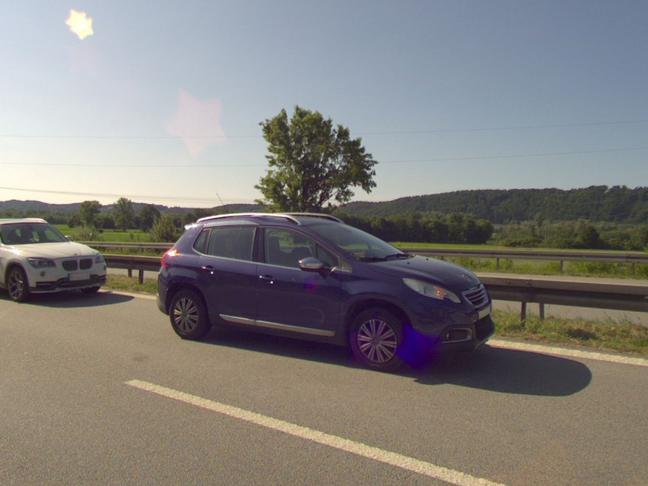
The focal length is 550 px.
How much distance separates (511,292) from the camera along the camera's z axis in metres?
7.58

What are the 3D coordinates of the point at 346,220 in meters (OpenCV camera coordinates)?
(0.27, -0.29, 7.12)

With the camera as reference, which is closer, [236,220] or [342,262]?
[342,262]

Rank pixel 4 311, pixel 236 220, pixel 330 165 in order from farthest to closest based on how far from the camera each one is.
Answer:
pixel 330 165 > pixel 4 311 > pixel 236 220

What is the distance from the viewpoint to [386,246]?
6840mm

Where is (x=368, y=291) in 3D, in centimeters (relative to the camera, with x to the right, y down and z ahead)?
(42, 46, 555)

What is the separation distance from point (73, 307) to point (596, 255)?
16.4m

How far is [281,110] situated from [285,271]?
83.7 ft

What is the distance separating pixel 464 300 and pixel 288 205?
25078 millimetres

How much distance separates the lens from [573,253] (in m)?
19.6

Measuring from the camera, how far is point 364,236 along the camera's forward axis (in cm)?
723

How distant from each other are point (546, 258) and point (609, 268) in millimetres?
3465

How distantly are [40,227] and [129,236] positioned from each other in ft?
97.1

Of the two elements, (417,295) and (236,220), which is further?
(236,220)

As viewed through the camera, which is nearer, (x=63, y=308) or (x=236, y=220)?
(x=236, y=220)

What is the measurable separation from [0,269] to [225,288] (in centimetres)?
606

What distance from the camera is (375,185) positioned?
30197 mm

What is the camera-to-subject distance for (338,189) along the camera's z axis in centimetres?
2889

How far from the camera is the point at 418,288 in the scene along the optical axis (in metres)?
5.38

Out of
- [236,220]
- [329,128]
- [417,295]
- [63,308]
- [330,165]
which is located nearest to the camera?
[417,295]

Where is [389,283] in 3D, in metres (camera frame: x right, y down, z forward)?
(0.61, 0.37, 5.47)

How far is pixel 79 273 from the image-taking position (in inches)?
388

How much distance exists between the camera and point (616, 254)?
1897 centimetres
